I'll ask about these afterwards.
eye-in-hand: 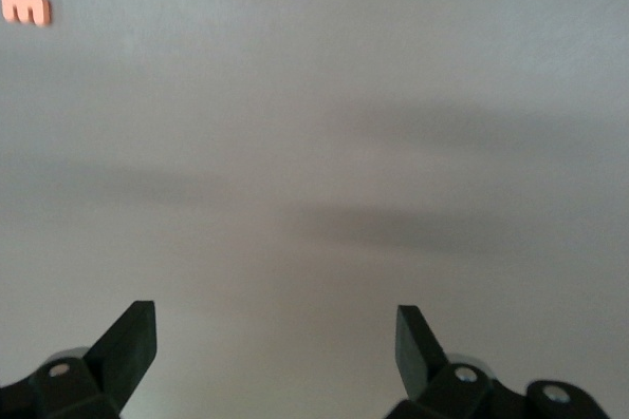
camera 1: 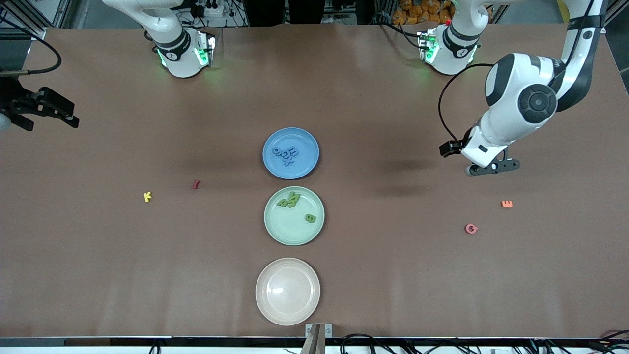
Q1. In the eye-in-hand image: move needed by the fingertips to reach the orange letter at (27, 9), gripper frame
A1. 198mm left, 171mm up and 157mm forward from the fingertips.

